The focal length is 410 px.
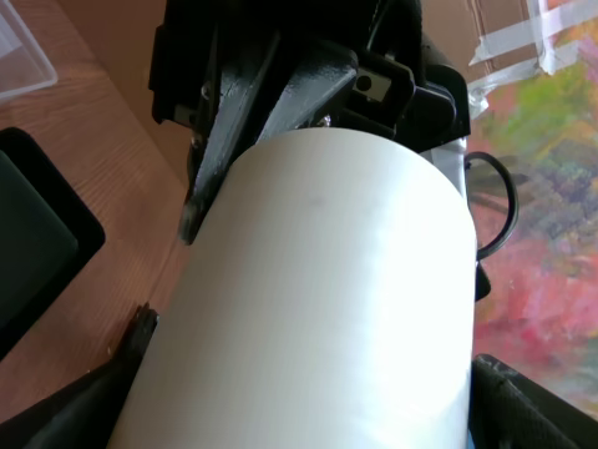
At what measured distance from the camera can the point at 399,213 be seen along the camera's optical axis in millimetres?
85

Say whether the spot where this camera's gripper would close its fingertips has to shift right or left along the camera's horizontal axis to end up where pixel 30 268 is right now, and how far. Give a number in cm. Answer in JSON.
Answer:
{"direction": "left", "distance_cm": 32.7}

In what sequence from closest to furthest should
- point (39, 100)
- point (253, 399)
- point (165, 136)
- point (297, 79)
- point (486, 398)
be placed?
point (253, 399)
point (486, 398)
point (297, 79)
point (39, 100)
point (165, 136)

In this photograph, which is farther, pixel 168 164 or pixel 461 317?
pixel 168 164

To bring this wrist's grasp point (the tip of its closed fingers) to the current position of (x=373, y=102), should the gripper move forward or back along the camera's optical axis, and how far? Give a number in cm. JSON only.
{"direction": "forward", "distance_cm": 7.3}

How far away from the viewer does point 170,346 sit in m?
0.076

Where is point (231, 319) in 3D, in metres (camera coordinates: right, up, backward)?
(-0.012, -0.017, -0.071)

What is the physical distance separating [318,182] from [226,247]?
0.078 feet

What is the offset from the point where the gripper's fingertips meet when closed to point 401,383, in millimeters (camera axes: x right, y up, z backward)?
(15, 7, 28)

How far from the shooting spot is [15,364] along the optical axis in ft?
1.423

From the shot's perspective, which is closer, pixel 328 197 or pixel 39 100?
pixel 328 197

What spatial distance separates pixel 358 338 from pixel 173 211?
0.847 m

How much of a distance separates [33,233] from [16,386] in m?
0.188

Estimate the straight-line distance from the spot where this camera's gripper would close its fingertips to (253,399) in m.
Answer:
0.035

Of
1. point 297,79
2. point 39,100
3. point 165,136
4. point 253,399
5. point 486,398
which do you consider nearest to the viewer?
point 253,399

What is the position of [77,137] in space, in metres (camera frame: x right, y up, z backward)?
(-0.364, 0.143, -0.673)

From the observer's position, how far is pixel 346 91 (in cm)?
14.2

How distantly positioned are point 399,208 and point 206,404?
5.3cm

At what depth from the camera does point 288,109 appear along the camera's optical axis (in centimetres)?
13.0

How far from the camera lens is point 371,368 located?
6.6 centimetres

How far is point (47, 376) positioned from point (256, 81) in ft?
1.565

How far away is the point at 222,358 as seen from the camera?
0.067 meters

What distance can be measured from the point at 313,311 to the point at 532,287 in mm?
1264

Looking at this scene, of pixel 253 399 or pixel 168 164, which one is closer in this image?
pixel 253 399

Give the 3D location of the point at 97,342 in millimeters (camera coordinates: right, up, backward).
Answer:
(-268, -157, -544)

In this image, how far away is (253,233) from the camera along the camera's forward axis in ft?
0.272

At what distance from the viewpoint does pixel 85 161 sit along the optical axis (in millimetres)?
669
